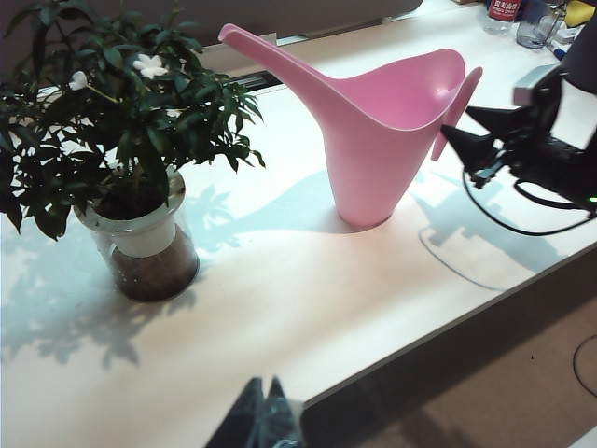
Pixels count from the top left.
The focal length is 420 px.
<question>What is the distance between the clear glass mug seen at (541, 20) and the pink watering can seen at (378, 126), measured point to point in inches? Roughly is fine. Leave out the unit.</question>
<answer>31</answer>
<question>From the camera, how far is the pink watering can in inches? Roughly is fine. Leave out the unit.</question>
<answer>17</answer>
